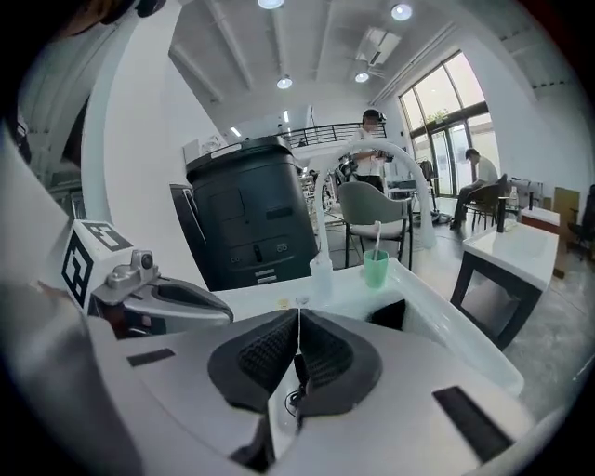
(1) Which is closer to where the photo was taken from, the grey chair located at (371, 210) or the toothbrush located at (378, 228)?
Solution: the toothbrush
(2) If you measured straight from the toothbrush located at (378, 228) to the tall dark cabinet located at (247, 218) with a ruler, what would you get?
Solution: 51.0 cm
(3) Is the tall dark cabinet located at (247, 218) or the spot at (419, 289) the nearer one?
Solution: the spot at (419, 289)
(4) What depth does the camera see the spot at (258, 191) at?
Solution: 57.0 cm
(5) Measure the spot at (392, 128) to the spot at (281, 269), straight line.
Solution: 715.7 cm
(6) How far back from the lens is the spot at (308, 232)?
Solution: 68.8 cm
